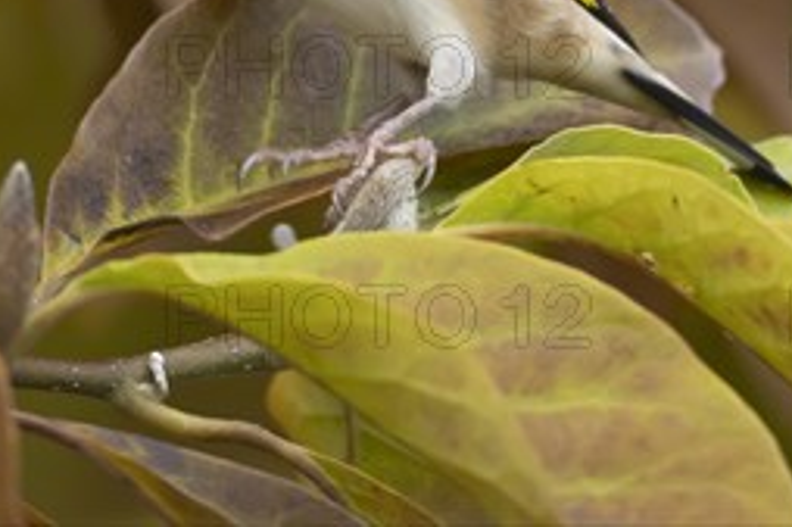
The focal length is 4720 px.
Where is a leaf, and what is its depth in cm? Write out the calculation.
Pixel: (288, 101)
Opposite edges: (57, 169), (693, 26)
Size in the image = sqrt((693 - 57)^2 + (169 - 26)^2) = 652 px
Actual size: about 9.6 cm
Distance = focal length * actual size / size in the image = 4720 * 9.6 / 652 = 69.5 cm
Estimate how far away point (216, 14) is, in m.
0.717
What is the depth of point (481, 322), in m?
0.597
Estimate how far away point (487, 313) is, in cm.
59.7
